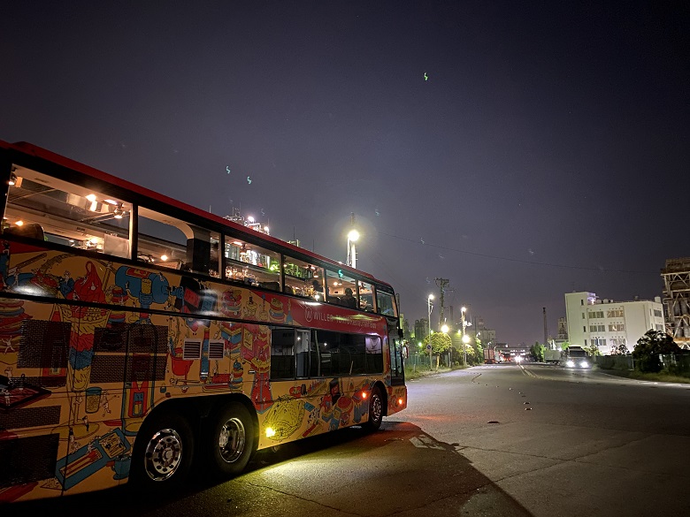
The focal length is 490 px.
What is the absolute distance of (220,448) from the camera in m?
7.24

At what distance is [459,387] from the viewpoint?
2566cm

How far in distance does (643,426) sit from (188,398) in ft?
34.8

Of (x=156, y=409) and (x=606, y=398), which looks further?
(x=606, y=398)

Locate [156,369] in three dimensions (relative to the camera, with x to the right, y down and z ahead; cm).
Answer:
(-241, 142, 629)

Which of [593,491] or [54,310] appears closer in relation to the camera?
[54,310]

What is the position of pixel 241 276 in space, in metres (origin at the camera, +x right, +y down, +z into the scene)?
(-1.72, 0.29, 8.13)

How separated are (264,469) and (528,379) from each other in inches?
1117

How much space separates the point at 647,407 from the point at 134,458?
1551cm

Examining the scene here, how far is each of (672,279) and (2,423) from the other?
214 ft

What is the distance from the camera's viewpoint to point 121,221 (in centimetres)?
640

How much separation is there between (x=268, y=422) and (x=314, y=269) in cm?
343

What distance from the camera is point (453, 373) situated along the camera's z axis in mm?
46250

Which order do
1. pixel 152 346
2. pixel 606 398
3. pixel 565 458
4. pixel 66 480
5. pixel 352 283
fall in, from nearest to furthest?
pixel 66 480 < pixel 152 346 < pixel 565 458 < pixel 352 283 < pixel 606 398

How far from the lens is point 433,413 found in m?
14.7

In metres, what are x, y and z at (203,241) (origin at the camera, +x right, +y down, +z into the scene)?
(-2.19, -0.26, 7.59)

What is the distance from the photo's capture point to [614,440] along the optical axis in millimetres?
9820

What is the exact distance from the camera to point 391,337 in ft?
45.2

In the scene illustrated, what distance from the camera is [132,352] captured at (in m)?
6.00

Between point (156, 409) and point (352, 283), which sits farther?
point (352, 283)

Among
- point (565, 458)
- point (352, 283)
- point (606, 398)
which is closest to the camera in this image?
point (565, 458)

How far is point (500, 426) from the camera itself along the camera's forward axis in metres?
11.8

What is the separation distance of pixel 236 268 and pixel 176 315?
5.25 feet
